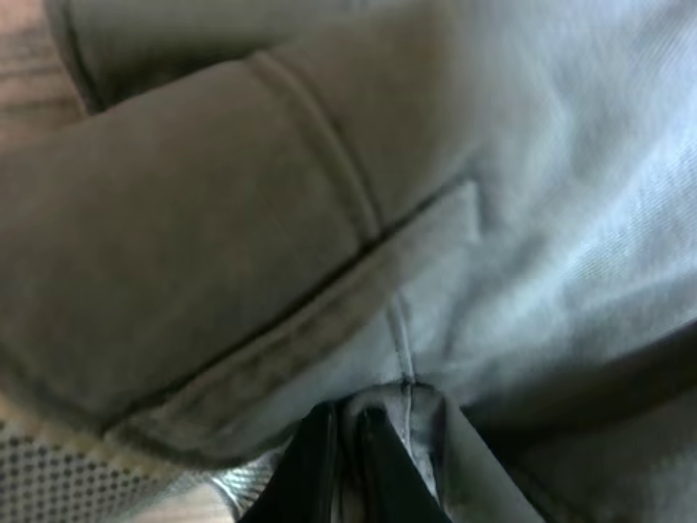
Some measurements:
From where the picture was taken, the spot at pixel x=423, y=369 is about 12 centimeters away.
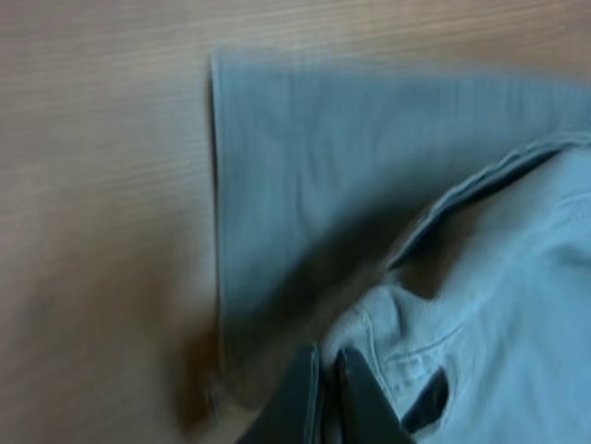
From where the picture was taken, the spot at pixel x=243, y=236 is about 22 centimeters away.
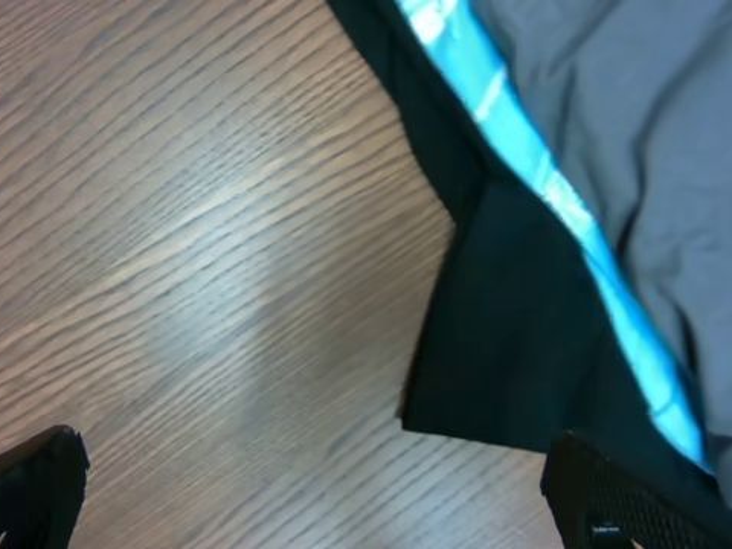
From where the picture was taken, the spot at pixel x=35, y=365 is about 28 centimeters away.
